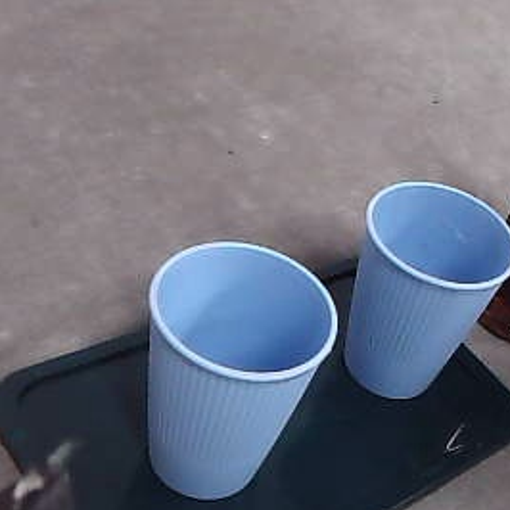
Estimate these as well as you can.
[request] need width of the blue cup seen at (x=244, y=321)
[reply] ~7.1 centimetres
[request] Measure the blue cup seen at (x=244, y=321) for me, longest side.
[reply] ~12.2 centimetres
